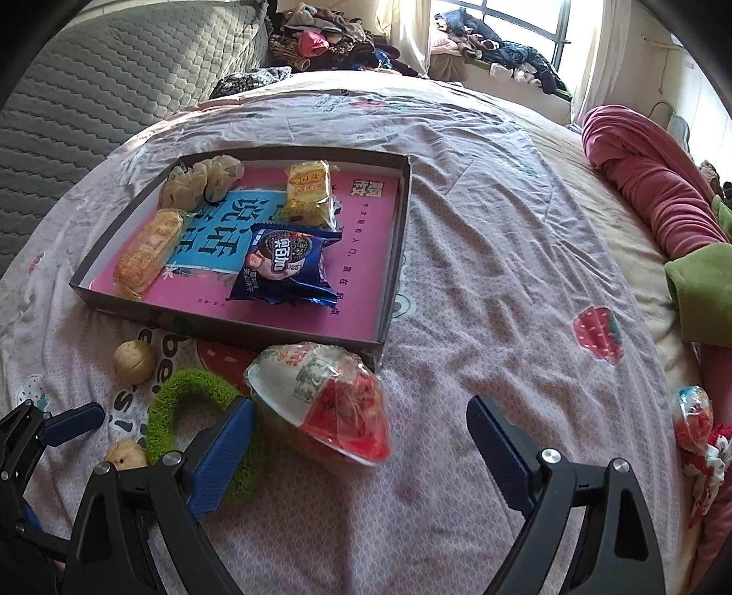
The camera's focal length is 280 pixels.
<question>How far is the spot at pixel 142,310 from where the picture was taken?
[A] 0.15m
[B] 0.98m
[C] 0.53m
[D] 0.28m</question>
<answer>[A] 0.15m</answer>
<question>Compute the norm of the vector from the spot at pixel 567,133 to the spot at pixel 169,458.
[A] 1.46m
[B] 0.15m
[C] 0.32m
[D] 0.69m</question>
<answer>[A] 1.46m</answer>
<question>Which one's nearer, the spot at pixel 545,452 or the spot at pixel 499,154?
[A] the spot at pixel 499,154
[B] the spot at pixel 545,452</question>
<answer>[B] the spot at pixel 545,452</answer>
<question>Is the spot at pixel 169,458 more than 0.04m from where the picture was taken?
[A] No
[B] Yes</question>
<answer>[B] Yes</answer>
